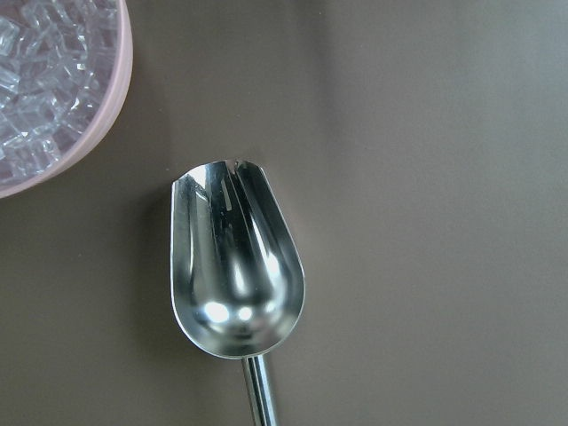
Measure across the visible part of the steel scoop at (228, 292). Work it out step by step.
True span ~ 9.8 cm
Edge pixels: (171, 292), (303, 292)
Span in pixels = 303 - 171 = 132 px
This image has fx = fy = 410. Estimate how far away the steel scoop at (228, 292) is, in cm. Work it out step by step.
Depth = focal length * true span / span in pixels = 410 * 9.8 / 132 = 30.4 cm
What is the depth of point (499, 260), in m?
0.349
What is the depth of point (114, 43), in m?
0.264
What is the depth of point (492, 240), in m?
0.348
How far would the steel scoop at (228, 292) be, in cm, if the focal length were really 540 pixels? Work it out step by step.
Depth = focal length * true span / span in pixels = 540 * 9.8 / 132 = 40.1 cm
